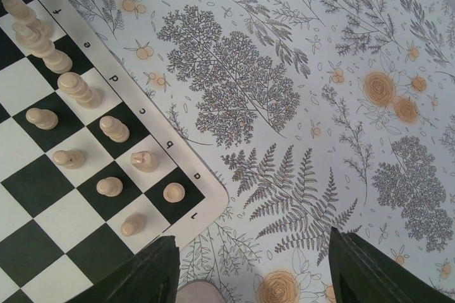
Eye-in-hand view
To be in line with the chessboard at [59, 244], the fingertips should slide 160 mm left.
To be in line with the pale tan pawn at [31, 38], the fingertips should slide 156 mm left.
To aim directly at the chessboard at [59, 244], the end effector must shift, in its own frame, down.
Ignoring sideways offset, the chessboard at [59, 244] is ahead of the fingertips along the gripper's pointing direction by 86 mm.
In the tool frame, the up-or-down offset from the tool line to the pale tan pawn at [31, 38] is 64 mm up.
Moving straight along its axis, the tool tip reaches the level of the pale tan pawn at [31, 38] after 121 mm.
